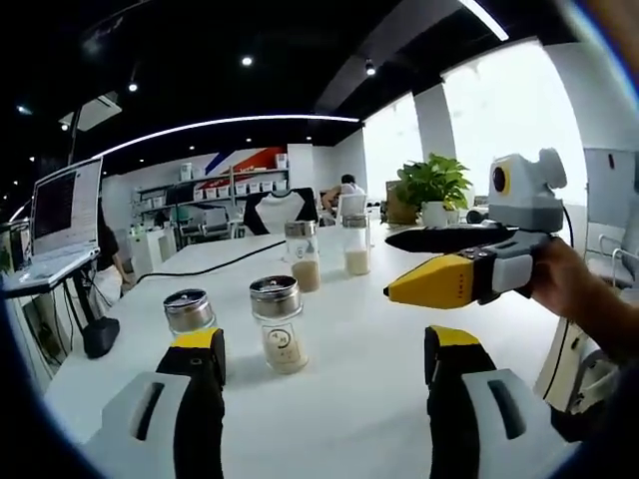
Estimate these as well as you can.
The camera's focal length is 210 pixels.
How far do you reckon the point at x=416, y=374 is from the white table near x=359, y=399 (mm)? 59
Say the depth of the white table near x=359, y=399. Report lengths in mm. 134
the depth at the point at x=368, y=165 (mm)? 4218
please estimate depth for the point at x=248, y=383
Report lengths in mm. 152
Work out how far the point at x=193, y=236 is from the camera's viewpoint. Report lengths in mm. 3832
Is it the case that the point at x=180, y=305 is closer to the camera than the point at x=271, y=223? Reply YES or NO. YES
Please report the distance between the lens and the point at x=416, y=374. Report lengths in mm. 151
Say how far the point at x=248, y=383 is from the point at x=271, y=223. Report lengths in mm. 1155
